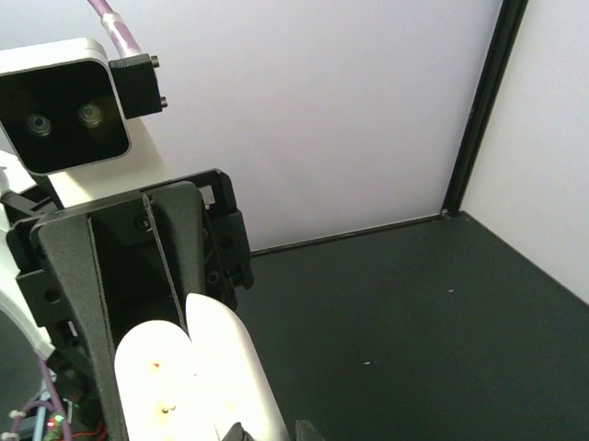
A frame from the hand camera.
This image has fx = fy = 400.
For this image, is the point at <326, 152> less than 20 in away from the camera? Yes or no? no
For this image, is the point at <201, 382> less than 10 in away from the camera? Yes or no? yes
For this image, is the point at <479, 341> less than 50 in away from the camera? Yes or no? yes
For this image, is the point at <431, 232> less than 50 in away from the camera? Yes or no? yes
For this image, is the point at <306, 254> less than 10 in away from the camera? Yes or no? no
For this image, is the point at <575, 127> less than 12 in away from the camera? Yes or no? no
